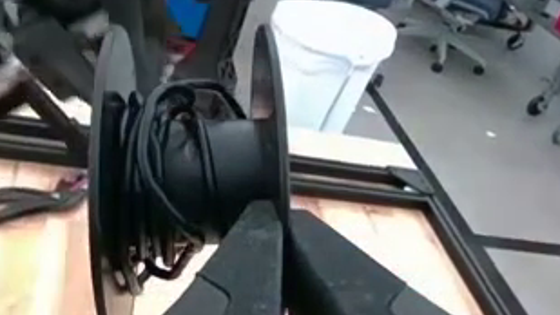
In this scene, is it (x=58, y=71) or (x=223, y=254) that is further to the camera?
(x=58, y=71)

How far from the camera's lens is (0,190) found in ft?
2.13

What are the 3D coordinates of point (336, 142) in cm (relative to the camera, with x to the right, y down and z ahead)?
(9.1, -2.7, 99.7)

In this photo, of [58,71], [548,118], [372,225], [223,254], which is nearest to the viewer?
[223,254]

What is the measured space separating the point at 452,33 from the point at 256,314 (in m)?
4.12

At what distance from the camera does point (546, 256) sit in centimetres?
239.0

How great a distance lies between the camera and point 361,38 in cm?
193.9

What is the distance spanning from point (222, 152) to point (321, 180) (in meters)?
0.75

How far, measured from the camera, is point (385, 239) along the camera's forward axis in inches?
32.47

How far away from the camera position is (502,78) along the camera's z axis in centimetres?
388.8

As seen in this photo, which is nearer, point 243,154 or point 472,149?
point 243,154

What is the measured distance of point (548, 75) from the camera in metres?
4.20

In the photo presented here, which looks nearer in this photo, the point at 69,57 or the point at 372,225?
the point at 69,57

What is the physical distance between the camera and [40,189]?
685mm

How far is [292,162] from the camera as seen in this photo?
34.46 inches

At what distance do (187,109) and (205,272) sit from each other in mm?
62

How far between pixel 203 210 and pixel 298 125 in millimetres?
1976

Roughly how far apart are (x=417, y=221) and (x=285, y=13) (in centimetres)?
119.9

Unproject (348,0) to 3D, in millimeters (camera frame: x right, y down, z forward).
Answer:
(322, -751, 2808)

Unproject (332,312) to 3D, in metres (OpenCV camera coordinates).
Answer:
(0.006, 0.019, 0.074)

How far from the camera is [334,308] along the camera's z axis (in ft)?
0.24

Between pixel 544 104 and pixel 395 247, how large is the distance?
3104 mm

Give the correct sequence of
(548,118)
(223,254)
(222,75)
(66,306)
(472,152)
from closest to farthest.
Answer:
(223,254) → (66,306) → (222,75) → (472,152) → (548,118)
